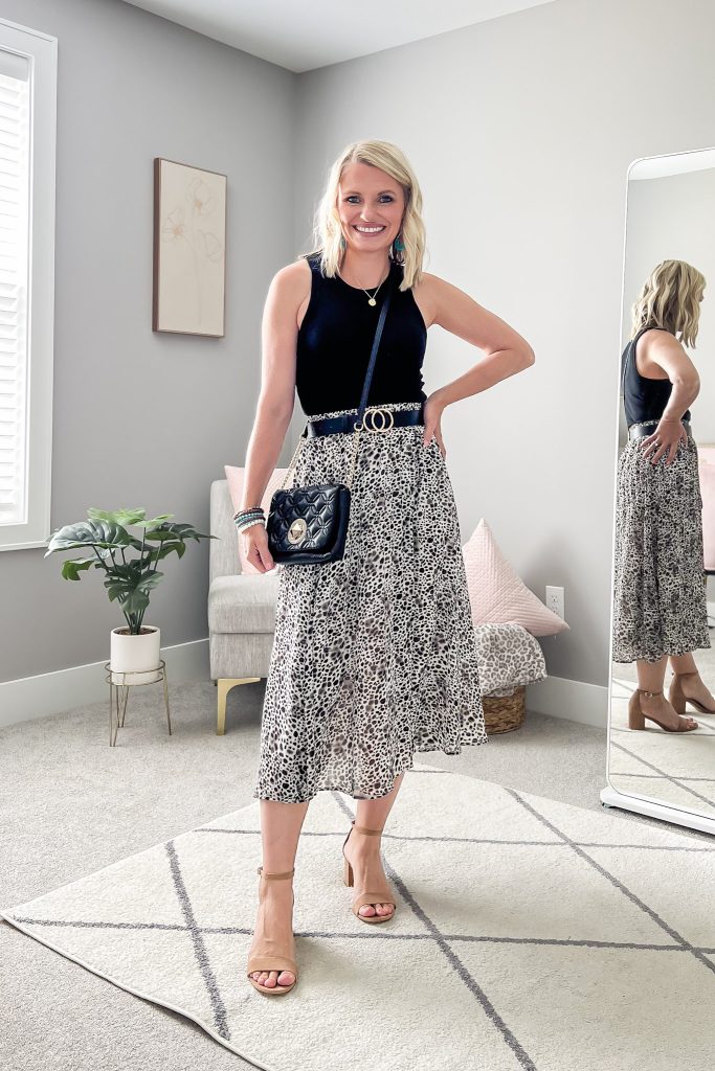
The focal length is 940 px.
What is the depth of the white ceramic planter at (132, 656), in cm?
301.2
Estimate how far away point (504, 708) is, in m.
3.125
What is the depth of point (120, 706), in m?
3.016
